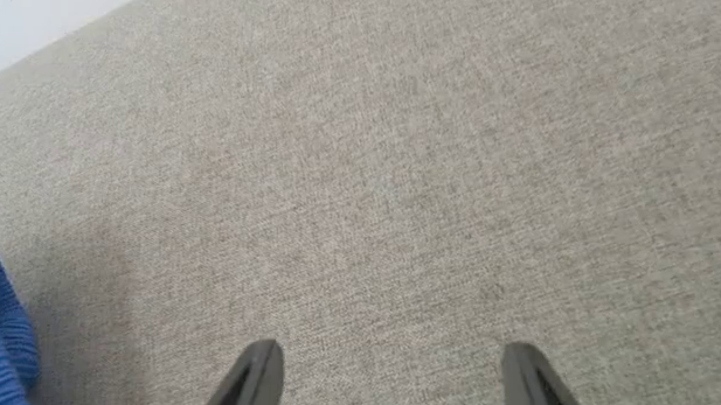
Which sits in front relative to the camera, the spot at pixel (598,191) or the spot at pixel (359,9)?
(1) the spot at pixel (598,191) (2) the spot at pixel (359,9)
(1) the spot at pixel (598,191)
Which of the two, the spot at pixel (195,403) or the spot at pixel (309,57), is further from the camera?
(1) the spot at pixel (309,57) (2) the spot at pixel (195,403)
(1) the spot at pixel (309,57)
what is distance of the spot at pixel (240,217) to the camera
(1) 5.5 in (2) 8.2 in
(2) 8.2 in
Along the viewing direction, how far away is the spot at pixel (472,135)?
(1) 4.0 in (2) 27.1 in (3) 7.5 in (4) 14.3 in
(3) 7.5 in
the depth at the spot at pixel (425,163)?
(1) 7.5 in (2) 3.6 in
(1) 7.5 in
distance from the spot at pixel (598,191) to the spot at pixel (425,163)?
(1) 1.3 in (2) 2.2 in (3) 0.8 in (4) 3.5 in
(2) 2.2 in
